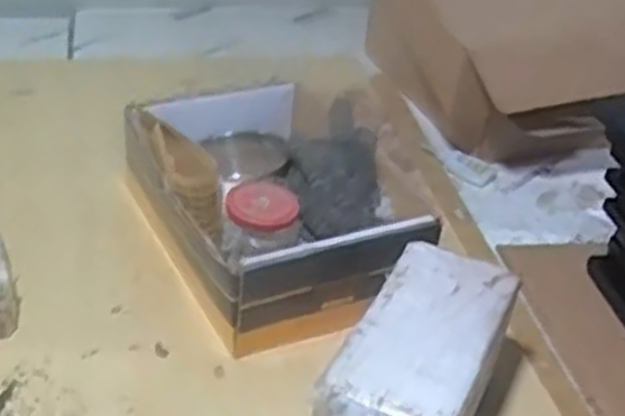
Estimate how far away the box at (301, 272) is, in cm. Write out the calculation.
Opposite edges: (212, 92), (339, 330)
True size ≈ 26.4 cm
Size in pixels = √((339 − 212)² + (330 − 92)²) = 270 px
Focal length ≈ 880 px
Distance from the camera = focal length × true size ÷ size in pixels = 880 × 26.4 ÷ 270 = 86.0 cm
